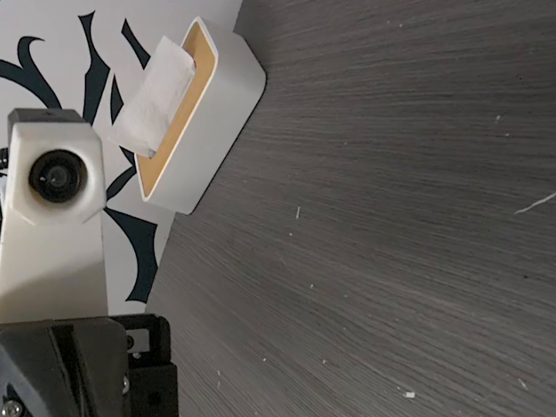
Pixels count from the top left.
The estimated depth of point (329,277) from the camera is 42 centimeters.
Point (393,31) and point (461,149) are 12 centimeters apart.
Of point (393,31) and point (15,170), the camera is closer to point (15,170).
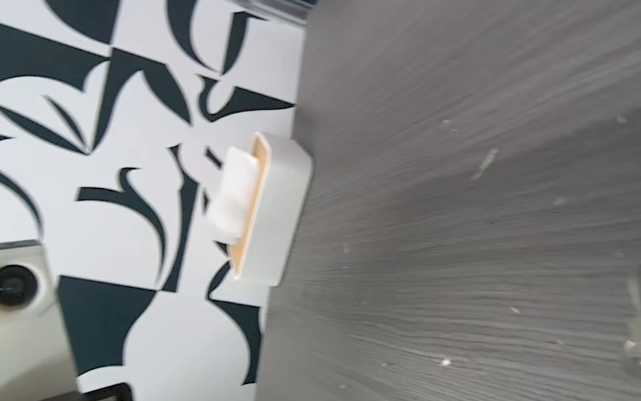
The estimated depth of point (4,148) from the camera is 61 centimeters.
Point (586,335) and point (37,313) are 26 centimeters apart.
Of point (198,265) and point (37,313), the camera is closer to point (37,313).
